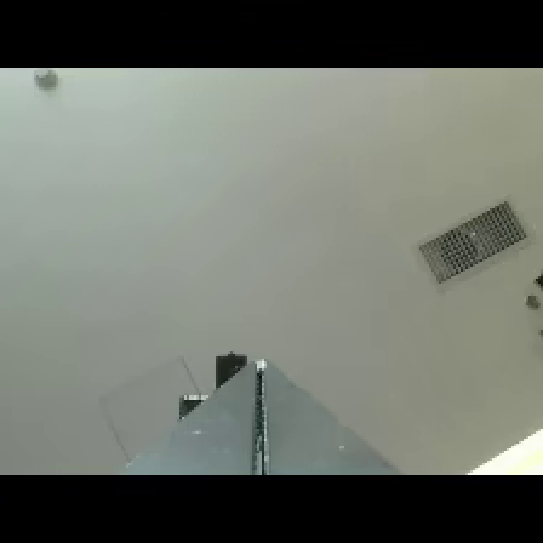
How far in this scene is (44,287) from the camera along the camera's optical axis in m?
0.45

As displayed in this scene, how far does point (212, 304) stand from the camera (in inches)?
17.73

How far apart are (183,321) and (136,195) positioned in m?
0.11

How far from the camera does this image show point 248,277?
45.3cm

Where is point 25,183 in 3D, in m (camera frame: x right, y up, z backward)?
(-0.179, 0.077, -0.457)

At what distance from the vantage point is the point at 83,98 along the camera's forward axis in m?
0.46

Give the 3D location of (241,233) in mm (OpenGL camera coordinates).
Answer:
(-9, 37, -456)

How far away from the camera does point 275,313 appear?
1.483 ft

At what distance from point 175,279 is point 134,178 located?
87mm

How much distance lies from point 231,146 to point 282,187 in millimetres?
52

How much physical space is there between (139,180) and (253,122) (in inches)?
4.00

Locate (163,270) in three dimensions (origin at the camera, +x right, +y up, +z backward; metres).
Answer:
(-0.069, 0.008, -0.453)

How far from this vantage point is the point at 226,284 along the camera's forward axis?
452 mm

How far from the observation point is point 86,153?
0.46 m

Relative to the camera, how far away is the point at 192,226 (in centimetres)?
45.6

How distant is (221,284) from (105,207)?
0.361 ft

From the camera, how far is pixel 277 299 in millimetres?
453

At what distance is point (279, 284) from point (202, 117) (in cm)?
14.7
